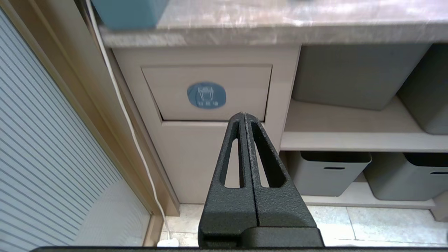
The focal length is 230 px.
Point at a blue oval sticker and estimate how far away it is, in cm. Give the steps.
Position in the image: (206, 95)
Edge pixels: (187, 95), (226, 95)
Size in the image = 226 - 187 = 39 px
Real size ≈ 10.2 cm
Distance = focal length * real size / size in the image = 230 * 10.2 / 39 = 60.2 cm
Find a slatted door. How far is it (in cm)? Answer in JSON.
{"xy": [45, 157], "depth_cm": 43.6}
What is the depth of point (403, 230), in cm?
97.5
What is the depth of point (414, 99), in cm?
78.6
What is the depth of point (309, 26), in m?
0.405
